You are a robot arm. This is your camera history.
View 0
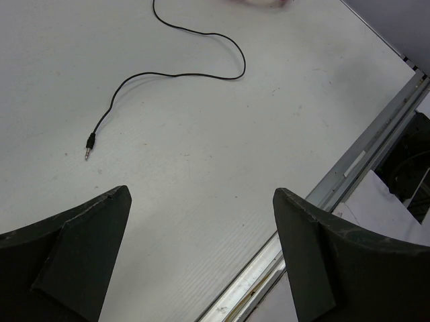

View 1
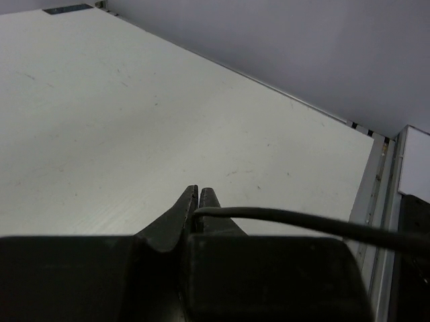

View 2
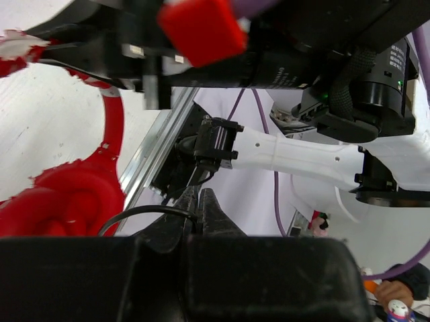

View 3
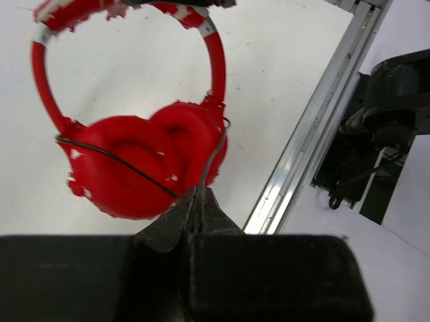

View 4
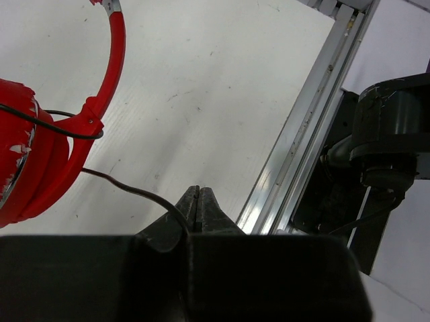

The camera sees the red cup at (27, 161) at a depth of 6 inches.
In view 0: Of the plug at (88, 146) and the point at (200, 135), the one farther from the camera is the point at (200, 135).
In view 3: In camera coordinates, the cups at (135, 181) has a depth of 9 inches.
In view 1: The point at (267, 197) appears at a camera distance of 12 inches.
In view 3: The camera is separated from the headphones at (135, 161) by 9 inches.
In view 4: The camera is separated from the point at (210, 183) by 12 inches.
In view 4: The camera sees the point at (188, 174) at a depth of 12 inches.
